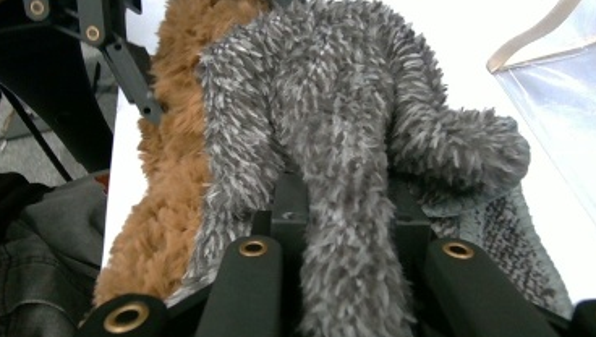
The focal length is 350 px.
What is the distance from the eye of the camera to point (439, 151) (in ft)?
0.28

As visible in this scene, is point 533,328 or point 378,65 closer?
point 533,328

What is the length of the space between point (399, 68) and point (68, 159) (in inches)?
53.03

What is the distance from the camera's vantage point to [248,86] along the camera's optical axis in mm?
110

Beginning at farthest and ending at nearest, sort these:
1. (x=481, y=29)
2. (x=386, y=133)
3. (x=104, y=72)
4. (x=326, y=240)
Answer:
(x=104, y=72)
(x=481, y=29)
(x=386, y=133)
(x=326, y=240)

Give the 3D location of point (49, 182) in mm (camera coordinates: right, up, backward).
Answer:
(-808, -45, -1140)

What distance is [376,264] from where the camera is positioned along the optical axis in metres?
0.07

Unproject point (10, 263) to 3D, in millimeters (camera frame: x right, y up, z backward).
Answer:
(-231, -76, -281)

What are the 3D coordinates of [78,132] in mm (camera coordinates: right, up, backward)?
(-284, 47, -454)

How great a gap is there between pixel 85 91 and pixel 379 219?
0.46 metres

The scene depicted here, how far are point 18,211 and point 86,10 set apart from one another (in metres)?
0.27

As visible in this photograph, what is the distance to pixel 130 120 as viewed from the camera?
0.28m

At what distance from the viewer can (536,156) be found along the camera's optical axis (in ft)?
0.74

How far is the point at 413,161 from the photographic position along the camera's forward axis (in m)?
0.09

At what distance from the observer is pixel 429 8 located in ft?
1.02

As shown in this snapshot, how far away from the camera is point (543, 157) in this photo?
0.738ft

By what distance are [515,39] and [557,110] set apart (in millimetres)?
59

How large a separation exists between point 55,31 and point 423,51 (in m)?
0.34

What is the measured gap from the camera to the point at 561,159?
0.730 feet

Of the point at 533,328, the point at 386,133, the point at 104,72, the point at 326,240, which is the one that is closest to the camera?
the point at 533,328

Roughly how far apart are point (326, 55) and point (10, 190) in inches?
14.25

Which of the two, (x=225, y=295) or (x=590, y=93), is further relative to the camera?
(x=590, y=93)

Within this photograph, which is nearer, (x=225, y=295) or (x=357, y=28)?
(x=225, y=295)
